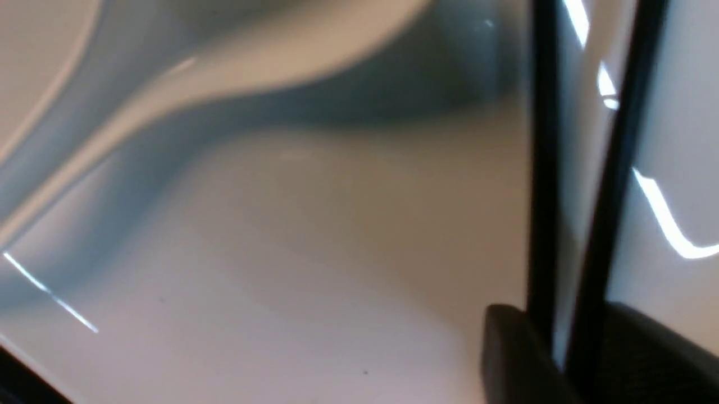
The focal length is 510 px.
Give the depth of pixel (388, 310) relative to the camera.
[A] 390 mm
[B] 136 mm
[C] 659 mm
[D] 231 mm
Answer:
[B] 136 mm
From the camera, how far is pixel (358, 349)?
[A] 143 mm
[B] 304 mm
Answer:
[A] 143 mm
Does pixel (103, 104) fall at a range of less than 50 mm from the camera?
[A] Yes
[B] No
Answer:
[B] No
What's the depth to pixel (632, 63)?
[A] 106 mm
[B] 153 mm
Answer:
[A] 106 mm
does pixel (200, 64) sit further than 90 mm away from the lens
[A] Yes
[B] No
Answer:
[A] Yes
